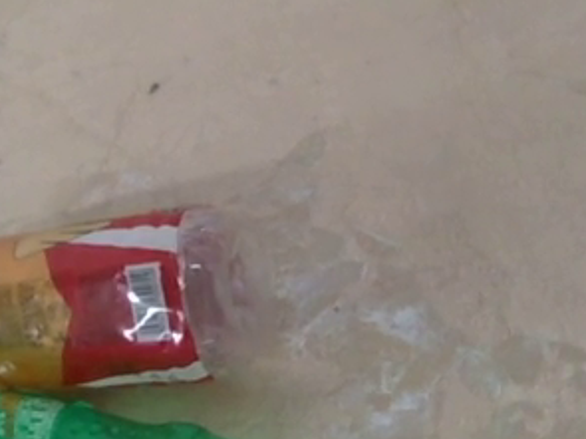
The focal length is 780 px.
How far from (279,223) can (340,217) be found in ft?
0.085

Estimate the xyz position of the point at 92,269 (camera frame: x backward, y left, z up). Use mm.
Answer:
(-253, 66, -16)

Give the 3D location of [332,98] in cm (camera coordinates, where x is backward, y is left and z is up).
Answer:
(-36.7, -1.8, 5.7)

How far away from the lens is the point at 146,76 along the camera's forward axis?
387mm

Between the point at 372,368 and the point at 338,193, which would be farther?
the point at 338,193

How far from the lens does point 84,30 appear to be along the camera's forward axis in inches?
16.17

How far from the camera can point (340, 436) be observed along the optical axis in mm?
281

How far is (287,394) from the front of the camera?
29.1cm

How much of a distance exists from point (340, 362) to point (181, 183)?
0.109 m

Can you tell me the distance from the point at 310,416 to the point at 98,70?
210 mm

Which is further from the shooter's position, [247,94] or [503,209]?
[247,94]

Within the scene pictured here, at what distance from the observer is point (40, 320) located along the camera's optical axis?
257mm

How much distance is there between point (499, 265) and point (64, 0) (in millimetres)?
276

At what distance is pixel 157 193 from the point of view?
1.138ft

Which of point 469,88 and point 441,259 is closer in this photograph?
point 441,259

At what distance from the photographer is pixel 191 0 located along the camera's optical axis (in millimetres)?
415

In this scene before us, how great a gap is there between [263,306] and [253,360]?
0.023 metres

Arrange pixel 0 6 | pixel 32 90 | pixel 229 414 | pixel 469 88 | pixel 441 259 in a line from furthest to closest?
pixel 0 6
pixel 32 90
pixel 469 88
pixel 441 259
pixel 229 414

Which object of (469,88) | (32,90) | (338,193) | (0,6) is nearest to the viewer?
(338,193)

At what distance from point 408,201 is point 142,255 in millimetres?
128

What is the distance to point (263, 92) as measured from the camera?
373mm

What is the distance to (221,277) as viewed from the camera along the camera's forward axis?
25.5 cm

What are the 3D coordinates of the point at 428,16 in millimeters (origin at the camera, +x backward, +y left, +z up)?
(-389, -67, 101)
